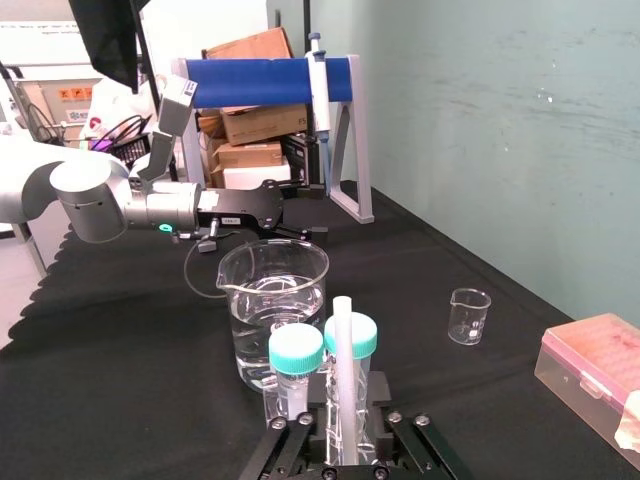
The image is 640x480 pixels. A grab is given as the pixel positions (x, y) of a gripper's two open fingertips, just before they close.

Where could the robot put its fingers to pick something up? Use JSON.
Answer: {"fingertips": [[438, 314], [495, 327]]}

